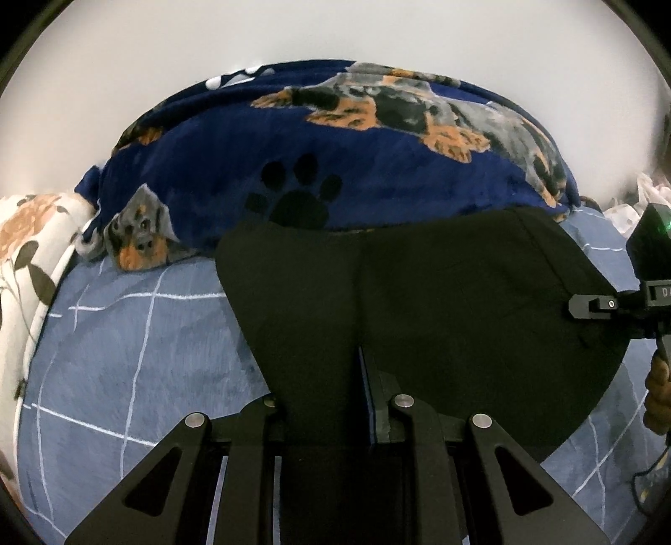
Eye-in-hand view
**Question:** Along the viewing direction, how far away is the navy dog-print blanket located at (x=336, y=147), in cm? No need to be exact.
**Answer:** 19

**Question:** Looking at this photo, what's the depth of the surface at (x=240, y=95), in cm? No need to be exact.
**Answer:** 20

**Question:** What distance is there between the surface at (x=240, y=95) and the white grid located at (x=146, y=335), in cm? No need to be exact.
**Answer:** 25

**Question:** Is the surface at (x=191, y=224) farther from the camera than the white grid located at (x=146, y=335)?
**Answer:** yes

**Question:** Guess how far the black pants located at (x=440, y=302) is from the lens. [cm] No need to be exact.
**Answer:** 16

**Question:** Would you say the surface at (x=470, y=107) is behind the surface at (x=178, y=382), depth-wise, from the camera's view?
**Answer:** yes

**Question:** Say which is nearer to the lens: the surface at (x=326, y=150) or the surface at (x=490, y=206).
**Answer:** surface at (x=326, y=150)

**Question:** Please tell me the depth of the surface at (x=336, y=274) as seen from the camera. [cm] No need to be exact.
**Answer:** 16

